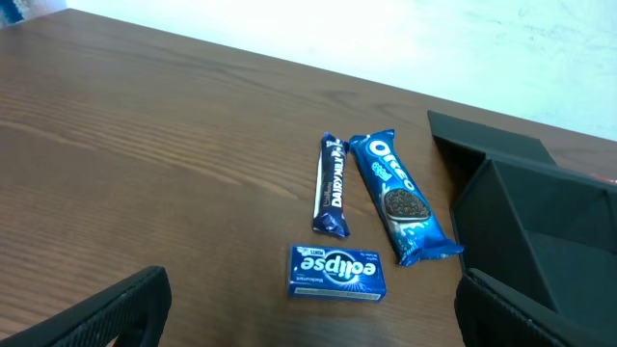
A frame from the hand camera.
How far to the side of the end effector does the blue Eclipse box near x=337, y=274 lie? Use a full sentence.
=> For the fingers to line up with the blue Eclipse box near x=337, y=274, the hand should shift 0.9 inches right.
How far to the side of the end effector does the blue Oreo packet near x=420, y=242 lie? Use a full sentence.
=> For the fingers to line up with the blue Oreo packet near x=420, y=242, the hand should shift 3.8 inches right.
What's the approach distance from the fingertips to the blue Oreo packet near x=420, y=242? Use a full sentence.
=> Along where the gripper points, the separation between its tips and the blue Oreo packet near x=420, y=242 is 5.8 inches.
